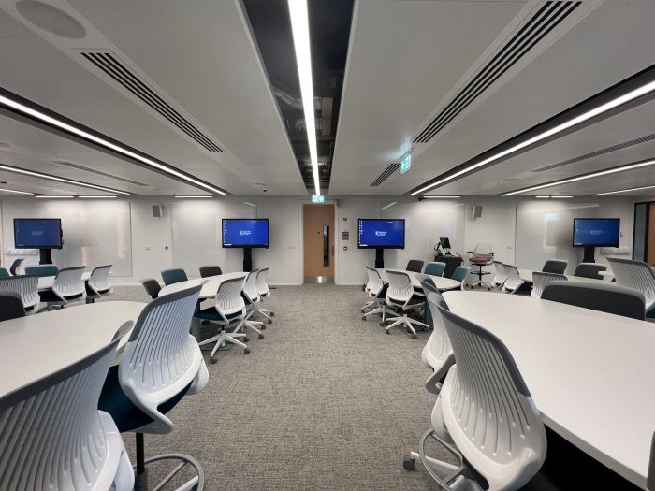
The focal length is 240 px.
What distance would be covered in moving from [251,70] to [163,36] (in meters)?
0.54

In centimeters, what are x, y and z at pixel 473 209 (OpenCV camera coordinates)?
(449, -109, 738)

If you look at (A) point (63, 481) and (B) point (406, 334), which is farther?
(B) point (406, 334)

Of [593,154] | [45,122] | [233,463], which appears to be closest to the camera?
[233,463]

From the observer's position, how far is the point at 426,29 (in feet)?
4.71

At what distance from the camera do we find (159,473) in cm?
149

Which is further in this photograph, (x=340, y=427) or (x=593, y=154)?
(x=593, y=154)

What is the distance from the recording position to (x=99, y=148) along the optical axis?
336 centimetres

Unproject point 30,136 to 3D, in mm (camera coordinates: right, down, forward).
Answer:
(-3531, -1301, 2859)

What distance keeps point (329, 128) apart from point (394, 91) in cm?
218

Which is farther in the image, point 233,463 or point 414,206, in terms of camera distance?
point 414,206

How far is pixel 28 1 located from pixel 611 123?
4.78m

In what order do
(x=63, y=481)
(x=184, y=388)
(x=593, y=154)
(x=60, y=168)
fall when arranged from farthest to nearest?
(x=60, y=168) → (x=593, y=154) → (x=184, y=388) → (x=63, y=481)

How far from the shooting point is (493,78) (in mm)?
1849

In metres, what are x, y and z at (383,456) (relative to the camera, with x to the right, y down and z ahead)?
(0.37, 1.41, 1.61)

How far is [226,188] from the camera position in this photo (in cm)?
625

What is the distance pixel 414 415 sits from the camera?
6.49ft

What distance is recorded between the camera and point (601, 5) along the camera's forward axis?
1277mm

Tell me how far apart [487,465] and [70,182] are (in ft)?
26.6

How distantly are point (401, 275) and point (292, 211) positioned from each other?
462 cm

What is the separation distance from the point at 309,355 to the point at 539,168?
5130 millimetres

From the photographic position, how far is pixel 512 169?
4.37 meters

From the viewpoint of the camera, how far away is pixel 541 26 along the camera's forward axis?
1.41 m
